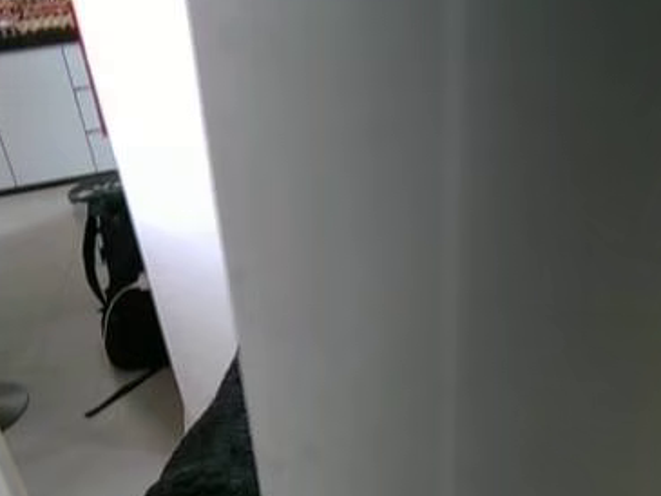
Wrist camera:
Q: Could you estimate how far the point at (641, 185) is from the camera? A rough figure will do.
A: 0.05 meters.
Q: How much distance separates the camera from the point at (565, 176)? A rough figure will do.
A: About 0.05 meters from the camera.
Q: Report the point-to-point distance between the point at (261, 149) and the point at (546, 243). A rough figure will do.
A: Approximately 0.02 meters.
